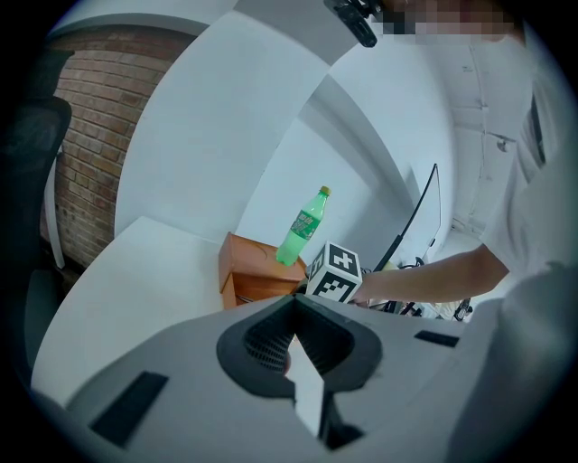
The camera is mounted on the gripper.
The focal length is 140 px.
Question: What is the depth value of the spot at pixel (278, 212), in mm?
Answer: Close to 671 millimetres.

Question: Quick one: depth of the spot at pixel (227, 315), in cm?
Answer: The spot at pixel (227, 315) sits about 6.9 centimetres away.

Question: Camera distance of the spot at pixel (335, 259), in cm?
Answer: About 19.7 centimetres.

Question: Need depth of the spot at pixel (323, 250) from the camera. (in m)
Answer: Close to 0.215 metres.

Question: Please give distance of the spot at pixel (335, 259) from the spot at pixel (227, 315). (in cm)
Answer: Just about 16.6 centimetres.

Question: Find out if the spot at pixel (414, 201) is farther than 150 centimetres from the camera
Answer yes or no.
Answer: no

